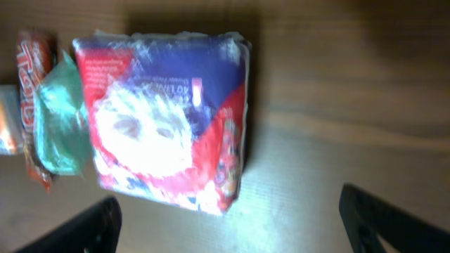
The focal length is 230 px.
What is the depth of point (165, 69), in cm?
14.9
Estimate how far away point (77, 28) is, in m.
0.231
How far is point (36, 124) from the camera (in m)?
0.212
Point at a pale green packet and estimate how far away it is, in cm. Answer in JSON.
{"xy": [61, 132], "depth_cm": 21.8}
